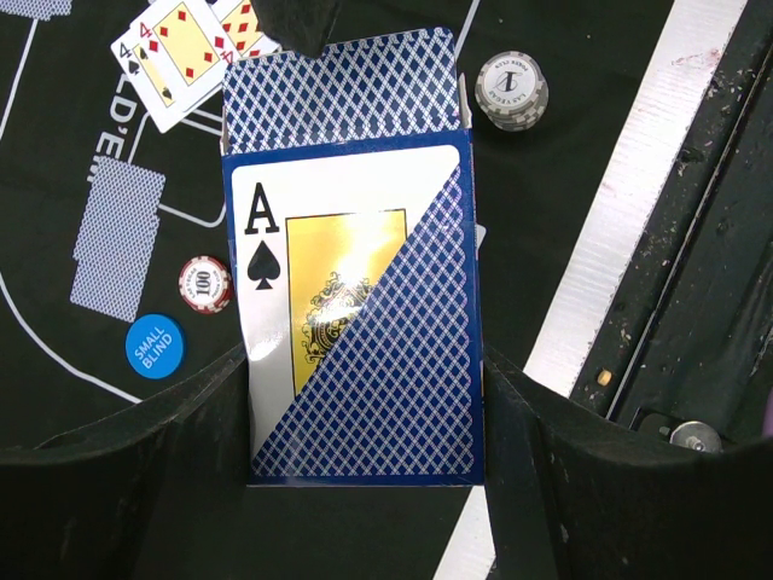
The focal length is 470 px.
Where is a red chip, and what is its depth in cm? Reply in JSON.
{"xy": [204, 284], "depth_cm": 35.3}
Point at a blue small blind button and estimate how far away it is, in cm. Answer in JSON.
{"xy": [155, 347], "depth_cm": 36.8}
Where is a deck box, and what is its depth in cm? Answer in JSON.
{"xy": [356, 314], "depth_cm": 11.9}
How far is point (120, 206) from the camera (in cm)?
37.6
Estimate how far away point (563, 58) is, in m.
0.317
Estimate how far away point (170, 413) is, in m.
0.086
